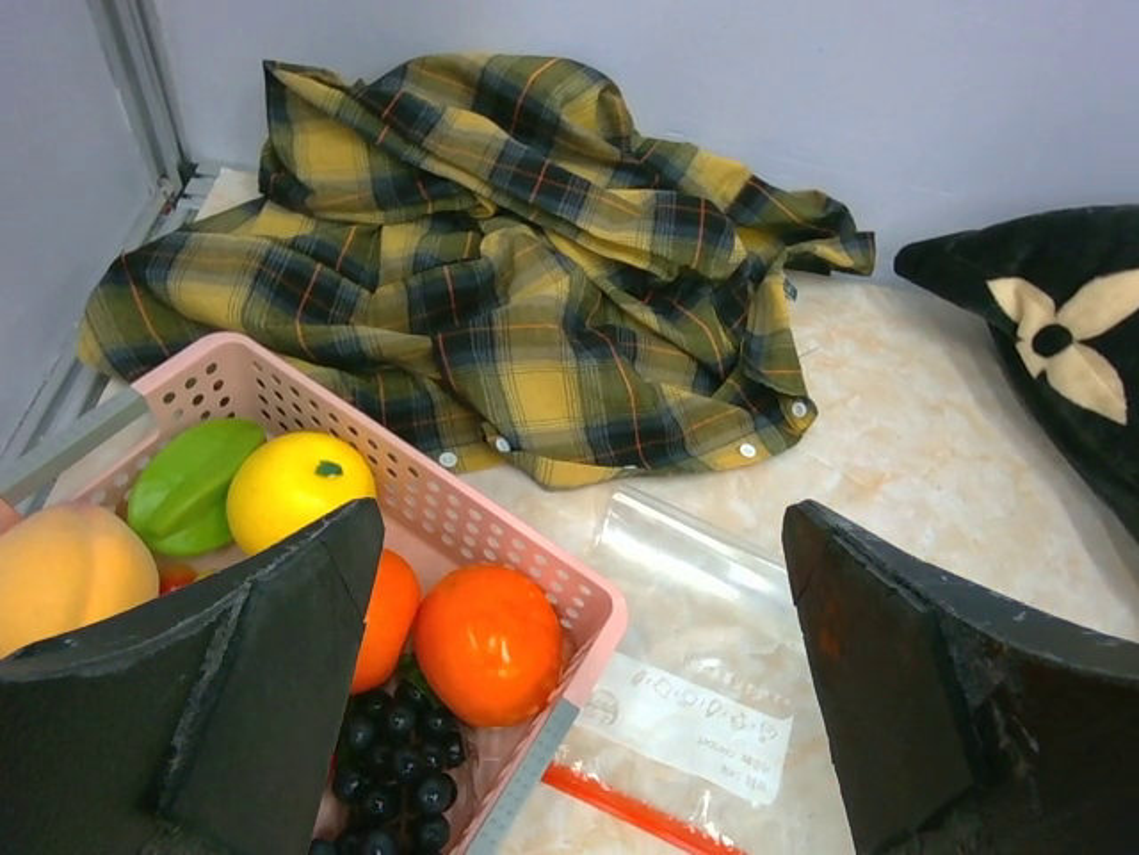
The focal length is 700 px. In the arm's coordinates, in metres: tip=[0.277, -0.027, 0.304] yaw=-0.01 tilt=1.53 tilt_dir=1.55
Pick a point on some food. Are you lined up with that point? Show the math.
Food: at (175, 503)
Where the gripper would land if it went straight down: (479, 784)
Offset right in the image ≈ -0.180 m
Offset up in the image ≈ 0.119 m
Image right, in the arm's axes = (cos(yaw), sin(yaw)) = (cos(-0.01), sin(-0.01)) = (1.000, -0.010)
Image up, in the arm's axes = (-sin(yaw), cos(yaw)) = (0.010, 1.000)
Move = offset right × image right + offset up × image up = -0.180 × (1.000, -0.010) + 0.119 × (0.010, 1.000) = (-0.179, 0.121) m
Target = tip + move = (0.277, -0.027) + (-0.179, 0.121) = (0.098, 0.094) m
Length of the move = √((-0.179)² + 0.121²) = 0.216 m
Lined up (within 0.02 m)? 0.216 ≥ 0.02, so no
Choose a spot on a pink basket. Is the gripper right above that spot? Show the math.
Pink basket: at (445, 526)
Where the gripper would land if it went straight down: (479, 784)
Offset right in the image ≈ -0.035 m
Offset up in the image ≈ 0.131 m
Image right, in the arm's axes = (cos(yaw), sin(yaw)) = (cos(-0.01), sin(-0.01)) = (1.000, -0.010)
Image up, in the arm's axes = (-sin(yaw), cos(yaw)) = (0.010, 1.000)
Move = offset right × image right + offset up × image up = -0.035 × (1.000, -0.010) + 0.131 × (0.010, 1.000) = (-0.034, 0.131) m
Target = tip + move = (0.277, -0.027) + (-0.034, 0.131) = (0.243, 0.104) m
Length of the move = √((-0.034)² + 0.131²) = 0.135 m
Lined up (within 0.02 m)? 0.135 ≥ 0.02, so no
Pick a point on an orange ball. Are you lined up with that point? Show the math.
Orange ball: at (488, 631)
Where the gripper would land if it went straight down: (479, 784)
Offset right in the image ≈ -0.006 m
Offset up in the image ≈ 0.058 m
Image right, in the arm's axes = (cos(yaw), sin(yaw)) = (cos(-0.01), sin(-0.01)) = (1.000, -0.010)
Image up, in the arm's axes = (-sin(yaw), cos(yaw)) = (0.010, 1.000)
Move = offset right × image right + offset up × image up = -0.006 × (1.000, -0.010) + 0.058 × (0.010, 1.000) = (-0.005, 0.058) m
Target = tip + move = (0.277, -0.027) + (-0.005, 0.058) = (0.272, 0.031) m
Length of the move = √((-0.005)² + 0.058²) = 0.058 m
Lined up (within 0.02 m)? 0.058 ≥ 0.02, so no
